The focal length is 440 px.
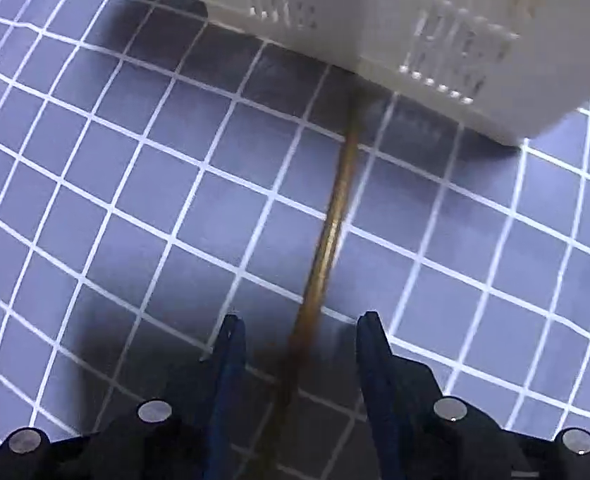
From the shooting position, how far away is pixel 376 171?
143 mm

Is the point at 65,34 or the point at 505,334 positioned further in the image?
the point at 65,34

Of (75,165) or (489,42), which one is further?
(75,165)

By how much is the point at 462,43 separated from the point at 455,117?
0.044 meters

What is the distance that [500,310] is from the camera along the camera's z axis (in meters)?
0.134

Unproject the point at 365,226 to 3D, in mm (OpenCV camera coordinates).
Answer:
(23, -4, 141)

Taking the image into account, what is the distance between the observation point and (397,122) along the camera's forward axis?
0.475ft

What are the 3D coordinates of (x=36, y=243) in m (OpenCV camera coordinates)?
(-0.099, 0.002, 0.145)

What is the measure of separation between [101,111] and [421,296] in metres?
0.135

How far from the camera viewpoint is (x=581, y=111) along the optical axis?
142mm

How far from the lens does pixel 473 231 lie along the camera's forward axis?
0.454 ft

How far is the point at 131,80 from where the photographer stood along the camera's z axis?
0.499 feet

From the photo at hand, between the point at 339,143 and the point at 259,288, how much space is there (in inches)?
2.17

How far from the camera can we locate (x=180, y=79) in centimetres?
15.1

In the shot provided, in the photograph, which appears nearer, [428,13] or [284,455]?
[428,13]

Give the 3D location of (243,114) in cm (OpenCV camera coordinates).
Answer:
(-1.8, -4.4, 14.8)

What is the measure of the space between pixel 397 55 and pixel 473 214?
5.9 cm

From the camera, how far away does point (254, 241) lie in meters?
0.141

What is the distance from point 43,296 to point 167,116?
8.2cm

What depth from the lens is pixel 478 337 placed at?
134 millimetres

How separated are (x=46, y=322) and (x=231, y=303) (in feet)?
0.238

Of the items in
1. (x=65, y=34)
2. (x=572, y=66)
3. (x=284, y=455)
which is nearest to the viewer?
(x=572, y=66)

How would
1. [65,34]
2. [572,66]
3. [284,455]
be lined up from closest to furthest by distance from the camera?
[572,66] < [284,455] < [65,34]
